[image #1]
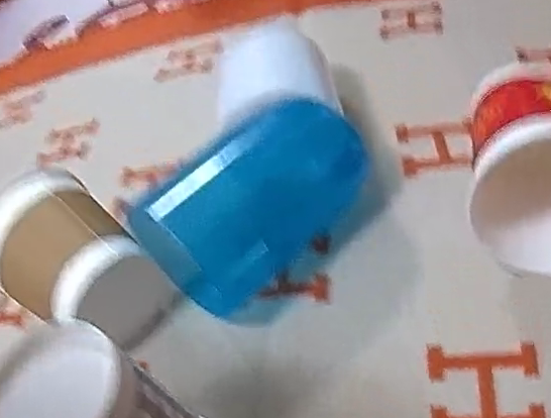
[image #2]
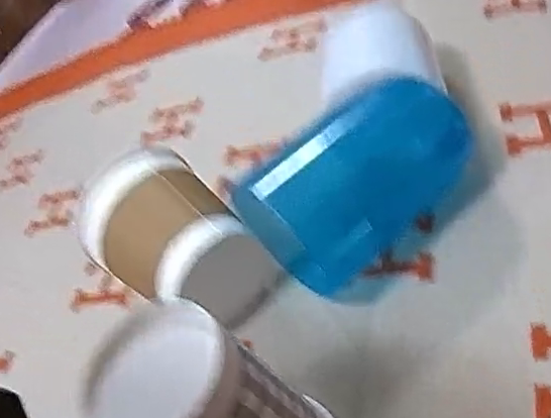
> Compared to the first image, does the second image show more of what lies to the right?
no
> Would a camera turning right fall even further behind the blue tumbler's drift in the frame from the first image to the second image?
no
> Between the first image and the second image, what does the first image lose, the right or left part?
left
